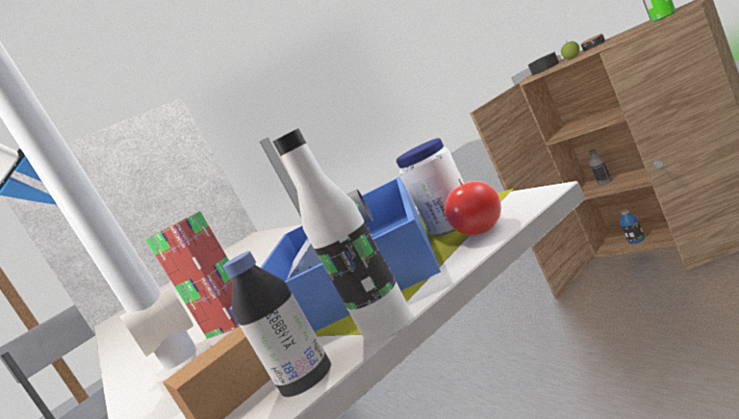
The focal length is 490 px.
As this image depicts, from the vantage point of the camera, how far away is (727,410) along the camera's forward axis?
1170mm

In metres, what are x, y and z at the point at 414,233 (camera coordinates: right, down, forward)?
(0.055, 0.029, 0.599)

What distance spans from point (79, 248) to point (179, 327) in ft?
4.056

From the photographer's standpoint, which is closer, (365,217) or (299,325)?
(299,325)

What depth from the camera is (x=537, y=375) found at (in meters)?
1.621

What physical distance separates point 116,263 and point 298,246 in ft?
1.297

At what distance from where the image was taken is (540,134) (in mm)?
2051

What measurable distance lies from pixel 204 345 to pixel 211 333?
0.159 m

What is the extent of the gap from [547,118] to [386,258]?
1741mm

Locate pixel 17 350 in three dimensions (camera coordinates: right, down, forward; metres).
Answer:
(-1.469, 0.587, 2.069)

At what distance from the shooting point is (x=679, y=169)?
1663 mm

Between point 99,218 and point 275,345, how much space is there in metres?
0.336

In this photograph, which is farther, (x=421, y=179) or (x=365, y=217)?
(x=365, y=217)

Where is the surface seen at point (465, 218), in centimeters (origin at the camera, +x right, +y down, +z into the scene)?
(12.4, 1.1, 63.6)

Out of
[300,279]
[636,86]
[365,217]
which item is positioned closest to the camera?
[300,279]

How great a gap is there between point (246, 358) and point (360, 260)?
0.175 meters

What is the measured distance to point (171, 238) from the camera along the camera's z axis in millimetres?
788

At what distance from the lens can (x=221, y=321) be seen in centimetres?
81.6

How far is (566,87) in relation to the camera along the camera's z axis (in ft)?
6.978

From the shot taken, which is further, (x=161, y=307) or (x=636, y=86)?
(x=636, y=86)

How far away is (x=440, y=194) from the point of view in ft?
2.341

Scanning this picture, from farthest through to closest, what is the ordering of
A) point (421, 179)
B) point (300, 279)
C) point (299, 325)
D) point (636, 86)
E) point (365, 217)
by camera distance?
point (636, 86) → point (365, 217) → point (421, 179) → point (300, 279) → point (299, 325)

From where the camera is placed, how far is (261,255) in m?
1.364
